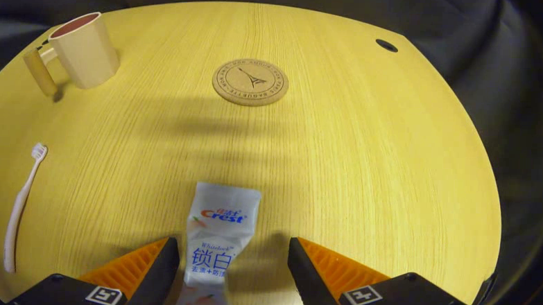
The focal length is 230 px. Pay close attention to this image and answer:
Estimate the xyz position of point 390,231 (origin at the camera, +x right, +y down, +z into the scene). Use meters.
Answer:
(0.112, 0.080, 0.175)

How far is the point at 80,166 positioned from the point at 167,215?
103 millimetres

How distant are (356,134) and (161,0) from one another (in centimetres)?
56.4

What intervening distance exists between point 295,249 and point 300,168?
0.267ft

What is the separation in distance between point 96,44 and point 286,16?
14.60 inches

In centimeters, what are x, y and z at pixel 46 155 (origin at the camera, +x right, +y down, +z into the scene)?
(-22.6, 0.5, 14.3)

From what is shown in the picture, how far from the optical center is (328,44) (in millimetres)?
340

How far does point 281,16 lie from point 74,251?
524 millimetres

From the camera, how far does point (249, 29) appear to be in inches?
12.78

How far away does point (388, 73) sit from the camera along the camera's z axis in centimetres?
32.8

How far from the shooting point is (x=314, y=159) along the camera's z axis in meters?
0.201

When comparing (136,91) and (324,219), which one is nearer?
(324,219)

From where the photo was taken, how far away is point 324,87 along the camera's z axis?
0.263m

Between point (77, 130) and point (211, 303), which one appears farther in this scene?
point (77, 130)

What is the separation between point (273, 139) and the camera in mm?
205

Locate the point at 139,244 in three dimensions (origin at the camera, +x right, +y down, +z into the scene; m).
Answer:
(-0.093, 0.079, 0.132)

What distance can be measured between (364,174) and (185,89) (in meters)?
0.208

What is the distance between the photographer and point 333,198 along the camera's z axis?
7.22 inches

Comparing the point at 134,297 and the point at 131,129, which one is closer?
the point at 134,297

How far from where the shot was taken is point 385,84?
30.2 centimetres

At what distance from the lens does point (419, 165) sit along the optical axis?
0.736 ft

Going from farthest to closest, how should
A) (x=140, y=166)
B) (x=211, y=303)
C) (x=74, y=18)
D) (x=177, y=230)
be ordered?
(x=74, y=18) > (x=140, y=166) > (x=177, y=230) > (x=211, y=303)

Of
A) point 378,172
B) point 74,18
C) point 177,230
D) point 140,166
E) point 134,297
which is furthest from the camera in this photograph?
point 74,18
